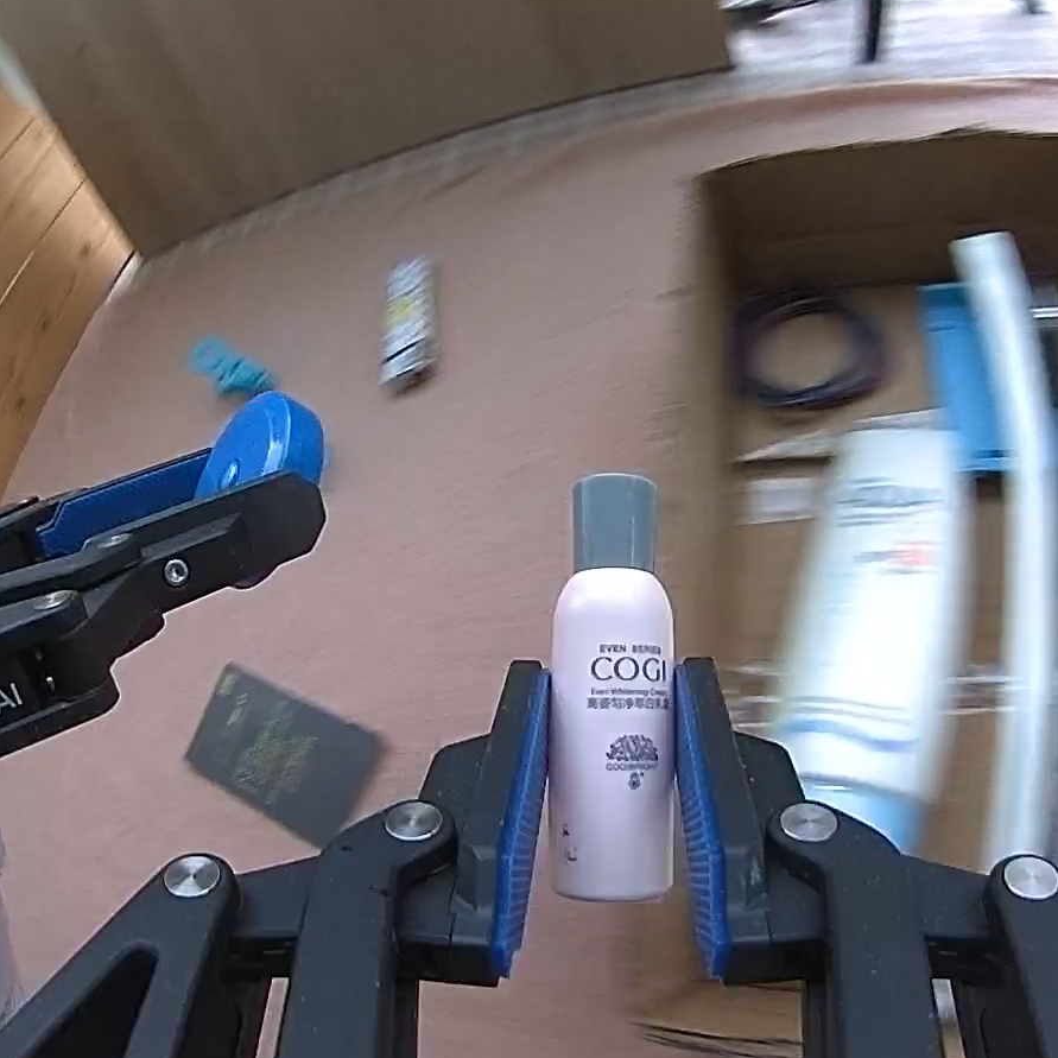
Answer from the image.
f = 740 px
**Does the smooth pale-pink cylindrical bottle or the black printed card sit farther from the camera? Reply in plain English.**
Of the smooth pale-pink cylindrical bottle and the black printed card, the more distant from the viewpoint is the black printed card.

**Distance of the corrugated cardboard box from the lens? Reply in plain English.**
From the lens, the corrugated cardboard box is about 243 millimetres away.

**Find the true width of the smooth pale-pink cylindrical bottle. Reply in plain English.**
The estimated width of the smooth pale-pink cylindrical bottle is 19 millimetres.

